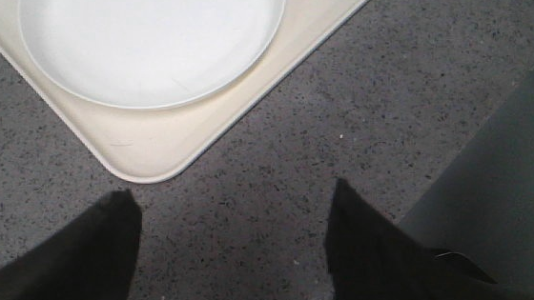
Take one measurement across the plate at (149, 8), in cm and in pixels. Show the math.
Real size ≈ 18.1 cm
Opposite edges: (19, 10), (282, 10)
Size in pixels = 282 - 19 = 263 px
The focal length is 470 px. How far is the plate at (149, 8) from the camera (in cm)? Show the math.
Distance = focal length × real size / size in pixels = 470 × 18.1 / 263 = 32.3 cm
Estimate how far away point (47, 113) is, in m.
0.311
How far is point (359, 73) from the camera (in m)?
0.310
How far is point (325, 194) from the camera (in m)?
0.277
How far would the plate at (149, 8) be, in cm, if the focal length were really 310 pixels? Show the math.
Distance = focal length × real size / size in pixels = 310 × 18.1 / 263 = 21.3 cm
